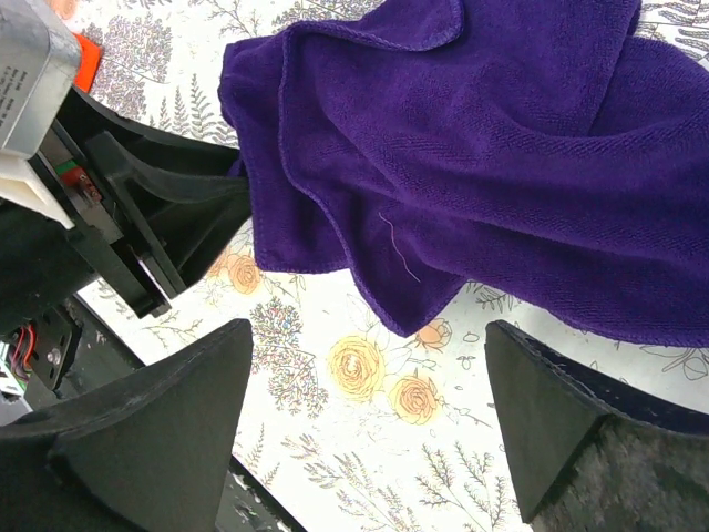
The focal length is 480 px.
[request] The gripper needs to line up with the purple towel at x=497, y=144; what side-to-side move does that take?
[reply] right: 5.4 centimeters
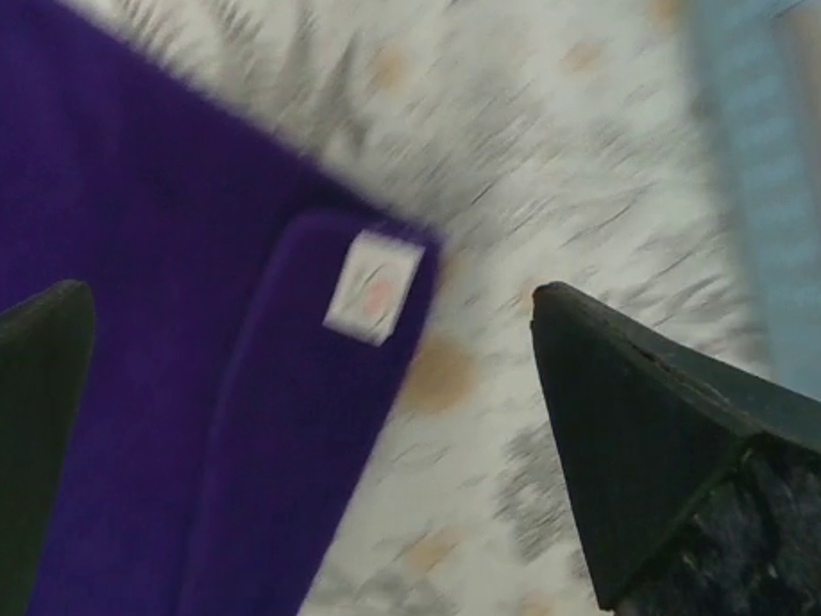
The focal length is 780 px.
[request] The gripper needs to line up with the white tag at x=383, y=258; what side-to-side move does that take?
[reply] right: 2.6 centimeters
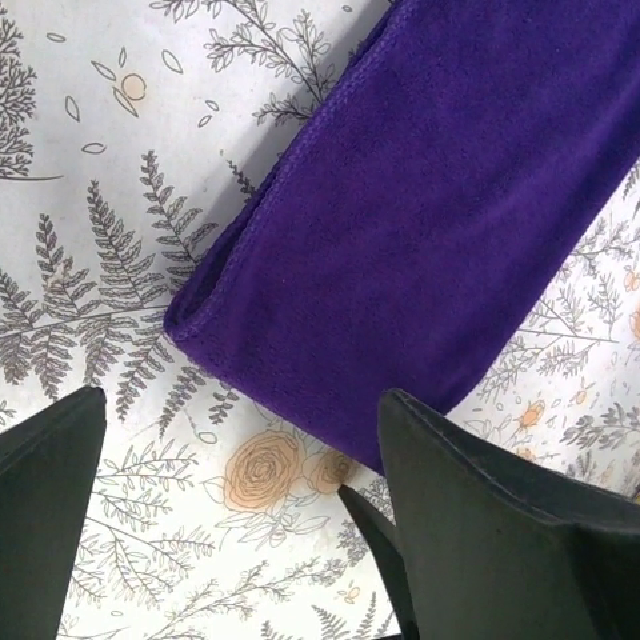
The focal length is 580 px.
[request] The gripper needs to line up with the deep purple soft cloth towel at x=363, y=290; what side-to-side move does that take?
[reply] right: 4.7 centimeters
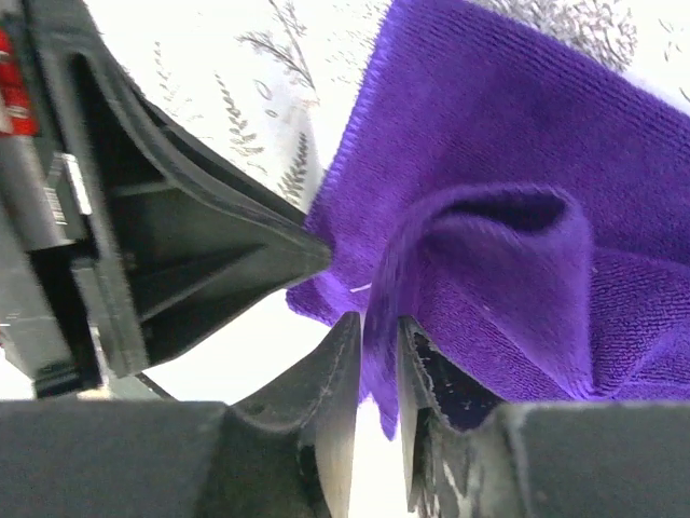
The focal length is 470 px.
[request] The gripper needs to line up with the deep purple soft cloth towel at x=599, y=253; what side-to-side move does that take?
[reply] right: 7.0 centimeters
